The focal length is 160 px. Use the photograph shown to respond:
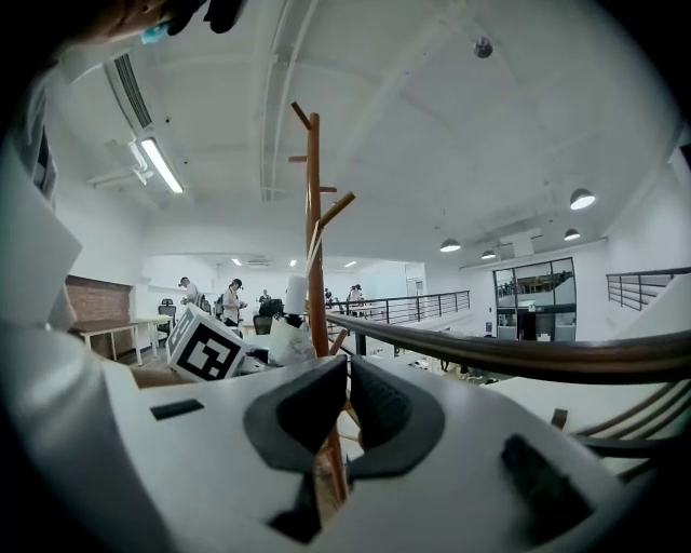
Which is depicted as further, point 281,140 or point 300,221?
point 300,221

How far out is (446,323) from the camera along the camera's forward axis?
17.787ft

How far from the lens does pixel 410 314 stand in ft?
17.081

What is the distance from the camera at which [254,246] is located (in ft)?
12.653

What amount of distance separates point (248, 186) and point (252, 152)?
963 millimetres

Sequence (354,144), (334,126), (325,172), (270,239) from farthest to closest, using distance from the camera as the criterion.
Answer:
(270,239), (325,172), (354,144), (334,126)

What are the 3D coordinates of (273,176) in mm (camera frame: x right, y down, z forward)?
(-1458, -1927, 2701)

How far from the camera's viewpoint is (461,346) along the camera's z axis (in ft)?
1.258

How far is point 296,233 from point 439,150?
12.102ft

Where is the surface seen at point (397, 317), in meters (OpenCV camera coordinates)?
(1.577, 1.322, 5.095)

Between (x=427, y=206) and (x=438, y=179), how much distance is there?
3.277ft

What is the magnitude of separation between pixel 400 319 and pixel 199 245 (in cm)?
625.9

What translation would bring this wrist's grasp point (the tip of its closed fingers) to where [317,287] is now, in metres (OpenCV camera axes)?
(-0.058, -0.029, 0.228)

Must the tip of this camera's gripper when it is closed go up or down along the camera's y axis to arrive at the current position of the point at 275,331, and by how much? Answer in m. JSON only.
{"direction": "down", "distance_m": 0.031}

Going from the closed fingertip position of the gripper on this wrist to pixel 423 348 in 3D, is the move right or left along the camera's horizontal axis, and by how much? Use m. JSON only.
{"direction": "right", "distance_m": 0.257}

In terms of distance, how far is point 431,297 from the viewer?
5.593 m

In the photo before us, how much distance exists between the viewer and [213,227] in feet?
10.939

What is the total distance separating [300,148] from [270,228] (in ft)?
6.989

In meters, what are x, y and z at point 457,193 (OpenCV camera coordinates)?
(2.705, -2.068, 3.400)

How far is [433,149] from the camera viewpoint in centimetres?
232.8

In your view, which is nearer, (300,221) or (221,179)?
(221,179)

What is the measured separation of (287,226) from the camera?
153.88 inches

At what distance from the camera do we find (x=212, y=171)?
224.6cm

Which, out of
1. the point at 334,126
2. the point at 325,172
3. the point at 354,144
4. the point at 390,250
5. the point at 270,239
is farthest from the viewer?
the point at 390,250

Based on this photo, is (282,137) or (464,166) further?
(464,166)

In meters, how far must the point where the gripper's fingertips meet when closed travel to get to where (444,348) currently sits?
0.463

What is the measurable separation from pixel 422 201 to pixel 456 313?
15.336 feet
